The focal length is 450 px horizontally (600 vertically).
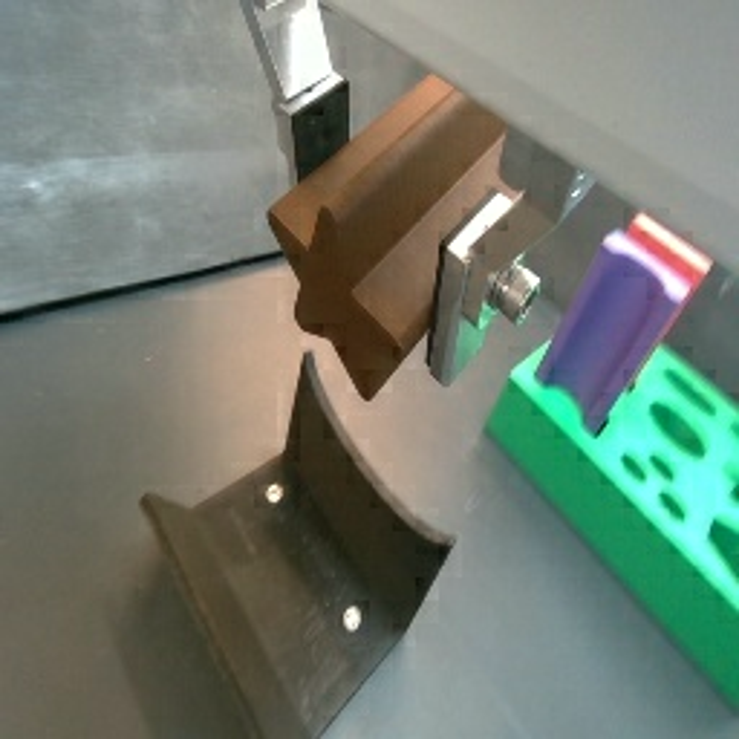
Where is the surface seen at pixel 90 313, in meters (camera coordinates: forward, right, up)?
(0.345, -0.209, 0.033)

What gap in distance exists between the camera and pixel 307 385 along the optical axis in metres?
0.28

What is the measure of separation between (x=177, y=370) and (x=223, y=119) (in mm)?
205

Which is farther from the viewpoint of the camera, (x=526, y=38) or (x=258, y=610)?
(x=258, y=610)

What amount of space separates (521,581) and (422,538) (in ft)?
0.41

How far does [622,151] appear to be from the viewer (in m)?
0.06

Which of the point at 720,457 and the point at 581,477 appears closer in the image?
the point at 581,477

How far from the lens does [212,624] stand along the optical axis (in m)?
0.20

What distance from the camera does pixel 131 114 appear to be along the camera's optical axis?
1.235ft

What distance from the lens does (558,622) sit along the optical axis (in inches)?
12.13

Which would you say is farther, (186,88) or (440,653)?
(186,88)

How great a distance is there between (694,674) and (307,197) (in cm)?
36.6

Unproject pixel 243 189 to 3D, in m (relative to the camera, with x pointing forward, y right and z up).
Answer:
(0.440, -0.115, 0.133)

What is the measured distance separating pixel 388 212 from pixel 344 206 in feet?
0.05

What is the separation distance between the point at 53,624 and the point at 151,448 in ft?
0.30

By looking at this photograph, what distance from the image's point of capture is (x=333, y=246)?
0.13m

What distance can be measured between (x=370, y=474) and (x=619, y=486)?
0.20 m

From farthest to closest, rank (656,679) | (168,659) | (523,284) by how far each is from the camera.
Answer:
(656,679)
(168,659)
(523,284)

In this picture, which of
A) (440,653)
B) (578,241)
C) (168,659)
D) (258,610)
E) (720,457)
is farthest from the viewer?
(578,241)

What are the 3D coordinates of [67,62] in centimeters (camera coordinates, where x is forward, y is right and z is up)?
(34.9, -22.9, 18.0)

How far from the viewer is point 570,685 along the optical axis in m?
0.28

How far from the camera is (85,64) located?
1.170 ft

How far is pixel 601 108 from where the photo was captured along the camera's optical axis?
6.4 centimetres
